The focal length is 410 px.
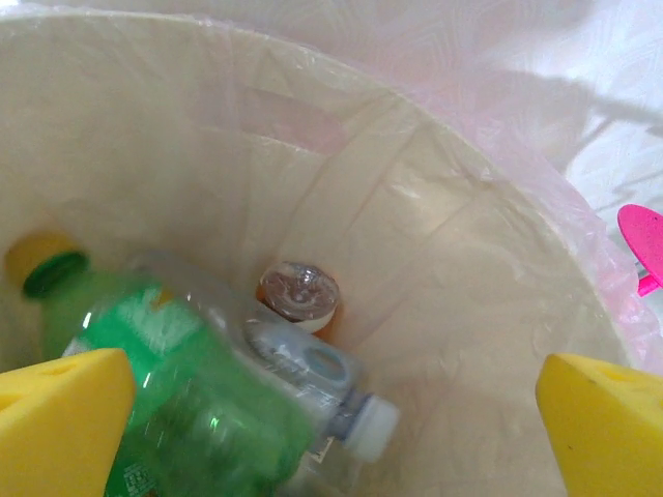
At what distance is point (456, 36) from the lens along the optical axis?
0.728 feet

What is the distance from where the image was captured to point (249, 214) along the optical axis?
251 millimetres

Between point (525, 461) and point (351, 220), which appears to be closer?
point (525, 461)

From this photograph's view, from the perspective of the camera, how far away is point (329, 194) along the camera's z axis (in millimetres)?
242

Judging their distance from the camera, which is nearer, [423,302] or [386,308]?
[423,302]

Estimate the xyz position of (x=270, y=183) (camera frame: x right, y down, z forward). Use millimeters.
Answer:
(-34, -36, 235)

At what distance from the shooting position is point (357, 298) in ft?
0.918

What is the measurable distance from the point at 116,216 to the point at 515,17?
238 mm

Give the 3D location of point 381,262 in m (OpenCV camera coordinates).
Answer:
(0.033, 0.010, 0.257)

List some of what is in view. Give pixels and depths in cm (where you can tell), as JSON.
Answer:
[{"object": "yellow cap", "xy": [35, 260]}, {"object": "tall cream-white plastic bin", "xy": [465, 311], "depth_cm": 22.2}]

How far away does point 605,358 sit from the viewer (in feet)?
0.529

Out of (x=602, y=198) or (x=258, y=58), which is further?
(x=602, y=198)

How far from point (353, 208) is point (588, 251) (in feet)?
0.403

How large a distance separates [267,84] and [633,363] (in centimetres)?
19.1

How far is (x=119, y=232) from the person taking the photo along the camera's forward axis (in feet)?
0.706

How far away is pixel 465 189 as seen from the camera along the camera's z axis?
0.206 m

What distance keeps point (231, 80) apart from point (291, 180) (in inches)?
2.74

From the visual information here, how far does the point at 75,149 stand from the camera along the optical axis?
164 mm
